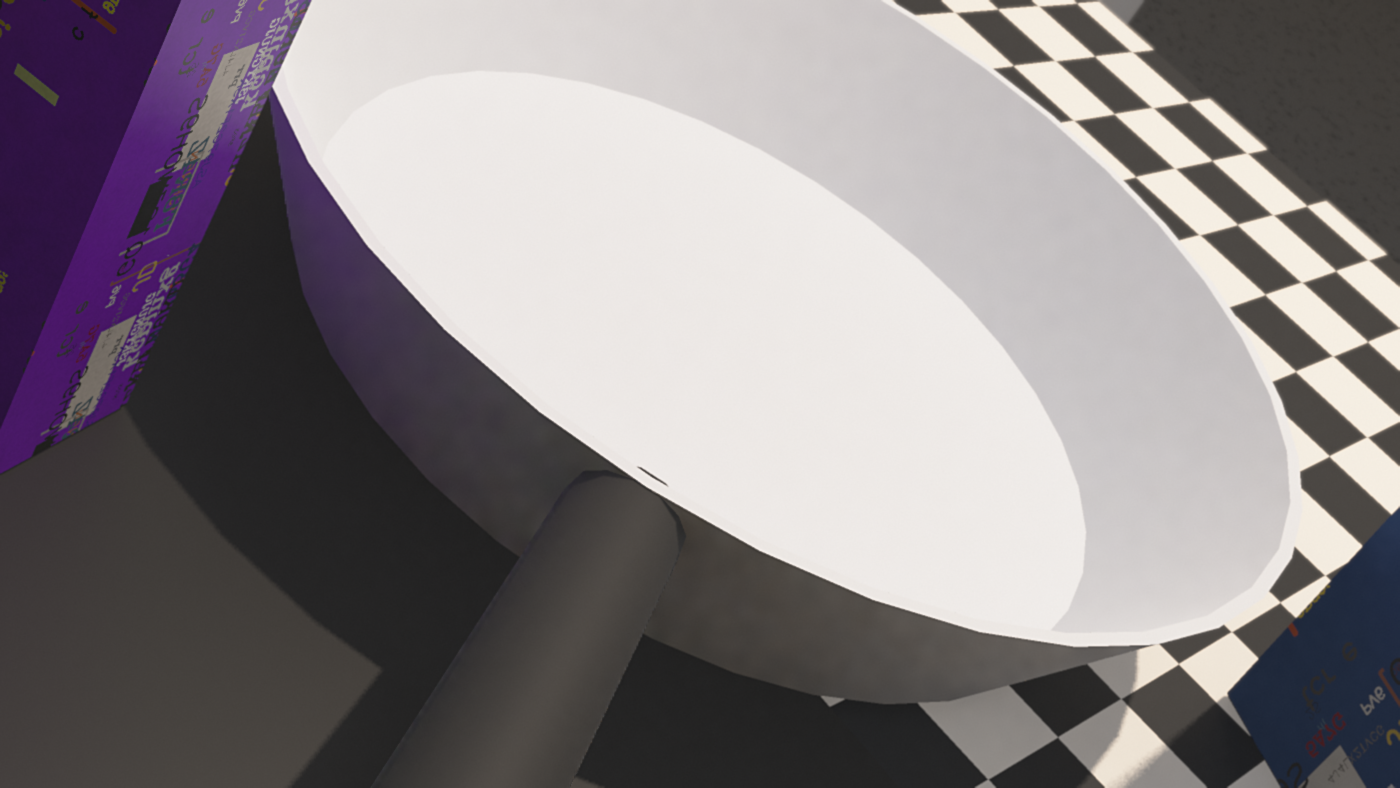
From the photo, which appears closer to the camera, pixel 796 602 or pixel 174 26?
pixel 174 26

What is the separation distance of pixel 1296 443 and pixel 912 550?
7.17 inches

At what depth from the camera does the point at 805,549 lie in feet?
1.42

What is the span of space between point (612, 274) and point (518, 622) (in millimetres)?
184

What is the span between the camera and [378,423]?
15.87 inches

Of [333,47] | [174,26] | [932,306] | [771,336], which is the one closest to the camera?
[174,26]

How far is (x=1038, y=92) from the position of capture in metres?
0.69

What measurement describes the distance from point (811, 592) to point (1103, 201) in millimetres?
209

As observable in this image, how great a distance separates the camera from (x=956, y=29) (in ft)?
2.27

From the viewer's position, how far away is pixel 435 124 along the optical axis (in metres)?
0.48

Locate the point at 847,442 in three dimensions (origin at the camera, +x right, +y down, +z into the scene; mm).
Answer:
(31, 10, 469)

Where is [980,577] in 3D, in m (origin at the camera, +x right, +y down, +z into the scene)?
(0.058, 0.038, 0.455)

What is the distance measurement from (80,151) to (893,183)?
0.28 m

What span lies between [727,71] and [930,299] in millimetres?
76

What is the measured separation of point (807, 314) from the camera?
501 mm

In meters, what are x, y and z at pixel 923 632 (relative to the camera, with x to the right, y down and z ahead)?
(0.037, 0.040, 0.368)

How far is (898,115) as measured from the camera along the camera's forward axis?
551 mm

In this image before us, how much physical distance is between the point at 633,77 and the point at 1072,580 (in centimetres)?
16.6

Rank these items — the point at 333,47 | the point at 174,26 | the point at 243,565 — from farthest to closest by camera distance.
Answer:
1. the point at 333,47
2. the point at 243,565
3. the point at 174,26

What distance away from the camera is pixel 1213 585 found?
43.3 cm

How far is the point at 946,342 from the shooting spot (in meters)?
0.52

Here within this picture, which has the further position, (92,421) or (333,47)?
(333,47)

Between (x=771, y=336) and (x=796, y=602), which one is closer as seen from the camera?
(x=796, y=602)
